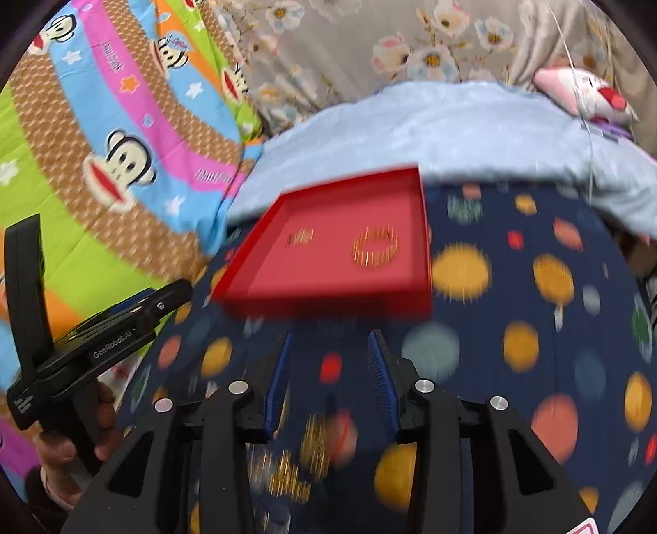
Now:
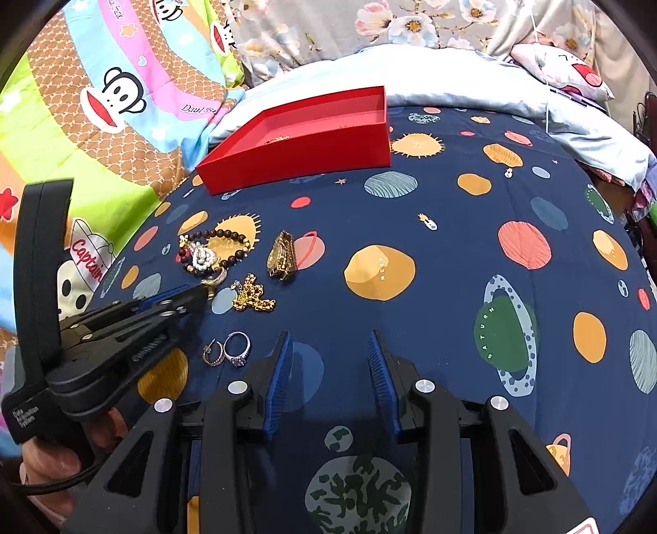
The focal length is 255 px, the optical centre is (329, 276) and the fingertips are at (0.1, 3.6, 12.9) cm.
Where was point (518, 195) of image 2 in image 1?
[564, 355]
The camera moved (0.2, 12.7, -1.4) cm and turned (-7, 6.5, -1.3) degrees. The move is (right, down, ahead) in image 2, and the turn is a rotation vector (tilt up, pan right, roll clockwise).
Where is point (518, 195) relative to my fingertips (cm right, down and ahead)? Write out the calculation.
Match in image 1: (564, 355)
Lens distortion: too large to triangulate
Estimated depth ~ 17.9 cm
Right of the camera ~ 17.5 cm
Down from the camera ~ -7.6 cm
Offset = (right, down, depth) - fingertips = (17.5, -7.6, 17.9) - (0.1, 3.6, 12.9) = (17.4, -11.2, 5.0) cm
Would the fingertips close on that exact spot? no
